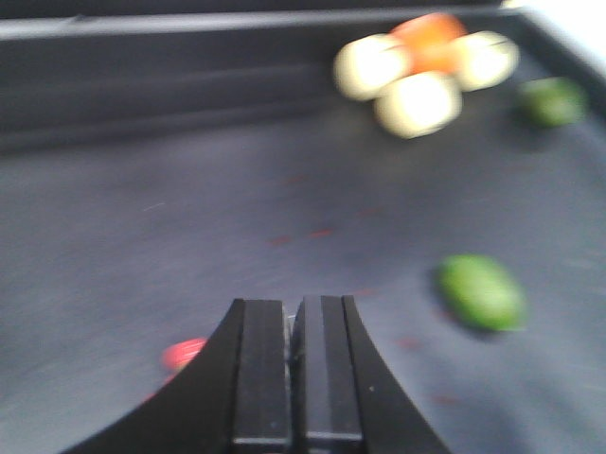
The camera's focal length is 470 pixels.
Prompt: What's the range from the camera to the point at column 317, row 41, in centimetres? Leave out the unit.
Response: 66.6

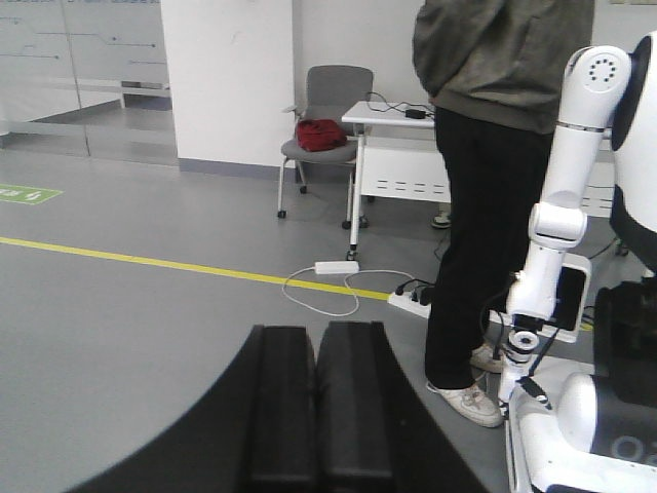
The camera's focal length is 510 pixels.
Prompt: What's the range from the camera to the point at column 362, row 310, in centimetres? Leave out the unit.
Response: 215.0

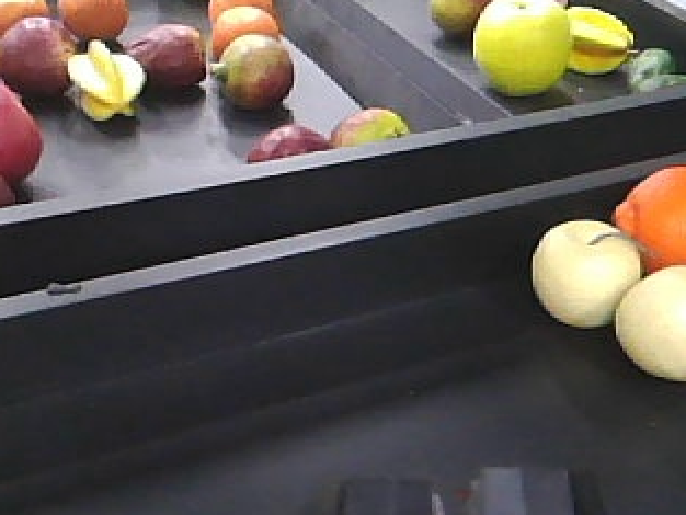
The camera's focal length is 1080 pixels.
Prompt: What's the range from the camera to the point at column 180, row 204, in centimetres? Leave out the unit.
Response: 85.1

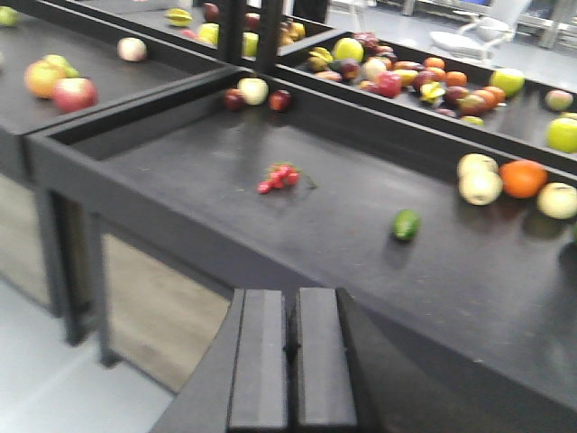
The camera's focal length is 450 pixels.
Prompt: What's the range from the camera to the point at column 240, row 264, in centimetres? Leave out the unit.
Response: 70.3

